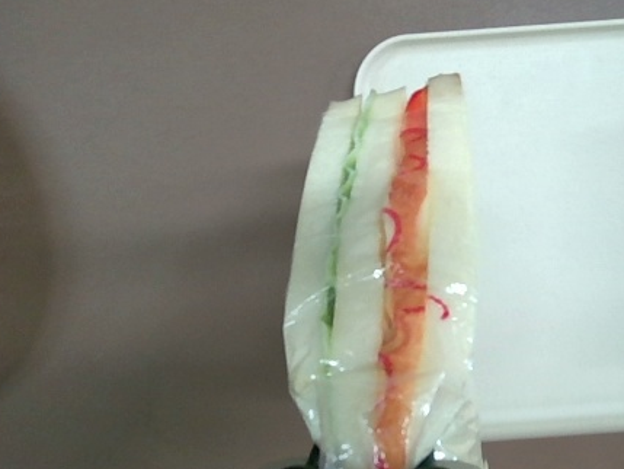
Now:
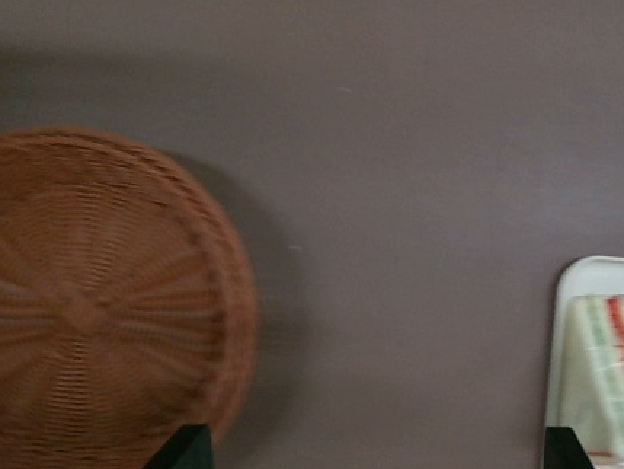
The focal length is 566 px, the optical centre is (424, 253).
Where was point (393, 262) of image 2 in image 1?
[129, 94]
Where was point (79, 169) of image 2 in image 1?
out of view
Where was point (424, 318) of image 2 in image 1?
[188, 163]
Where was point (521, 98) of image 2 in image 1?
out of view
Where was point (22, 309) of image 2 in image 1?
out of view
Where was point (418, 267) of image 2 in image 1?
[163, 94]
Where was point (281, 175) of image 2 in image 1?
out of view
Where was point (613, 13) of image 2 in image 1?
out of view
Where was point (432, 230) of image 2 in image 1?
[170, 39]
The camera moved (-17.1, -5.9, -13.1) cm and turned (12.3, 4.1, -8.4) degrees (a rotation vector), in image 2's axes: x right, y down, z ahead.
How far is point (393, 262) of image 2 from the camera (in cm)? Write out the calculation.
Same point in image 1: (129, 94)
Lens distortion: small
With the camera's turn undone = (129, 94) rotated by (-12.3, -4.1, 8.4) degrees = (108, 172)
Parallax in x = 108 - 393 = -285 px
Pixels from centre = 108 - 424 = -316 px
Depth = (focal length · move right - pixels from centre · move ahead) / parallax = (566 · (-17.1) - (-316) · (-13.1)) / (-285) = (-9678.6 - 4139.6) / (-285) = -13818.2 / (-285) = 48.5 cm
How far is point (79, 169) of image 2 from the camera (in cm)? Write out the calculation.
Same point in image 1: out of view, so can't triangulate
Estimated depth ≈ 44.0 cm
